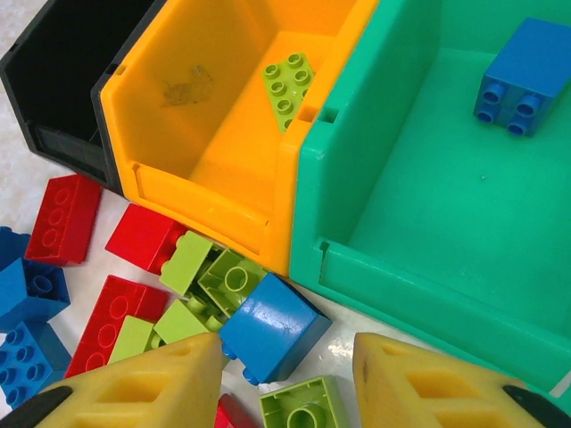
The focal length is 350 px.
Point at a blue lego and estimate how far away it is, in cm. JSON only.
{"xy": [277, 325], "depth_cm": 15.8}
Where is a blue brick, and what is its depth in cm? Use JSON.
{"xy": [32, 285], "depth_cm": 22.7}
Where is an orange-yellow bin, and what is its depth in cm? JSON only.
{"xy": [205, 158], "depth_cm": 24.4}
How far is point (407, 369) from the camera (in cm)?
6.9
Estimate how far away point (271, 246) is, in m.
0.161
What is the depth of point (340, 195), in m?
0.150
